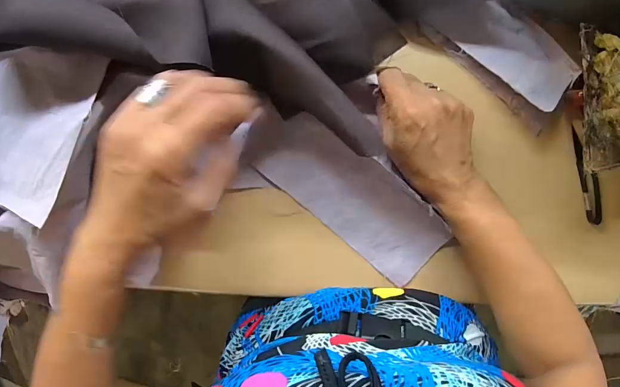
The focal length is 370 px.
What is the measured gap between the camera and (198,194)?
7.62 inches

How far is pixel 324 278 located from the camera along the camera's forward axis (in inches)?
12.76

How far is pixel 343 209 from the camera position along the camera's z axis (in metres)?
0.32

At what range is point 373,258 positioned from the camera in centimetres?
32.2

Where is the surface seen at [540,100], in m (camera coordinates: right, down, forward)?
(0.189, -0.087, 0.256)

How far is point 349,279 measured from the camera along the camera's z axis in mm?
323

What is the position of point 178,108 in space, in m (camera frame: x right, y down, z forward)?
(-0.066, -0.046, 0.176)

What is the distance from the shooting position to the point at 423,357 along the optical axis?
0.21m

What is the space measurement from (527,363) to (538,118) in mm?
218

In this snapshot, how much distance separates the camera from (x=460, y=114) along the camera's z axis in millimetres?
253

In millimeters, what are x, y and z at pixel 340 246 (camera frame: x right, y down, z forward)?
(27, 47, 322)

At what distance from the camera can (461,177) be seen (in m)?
0.26

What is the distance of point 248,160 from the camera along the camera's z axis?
1.040 ft
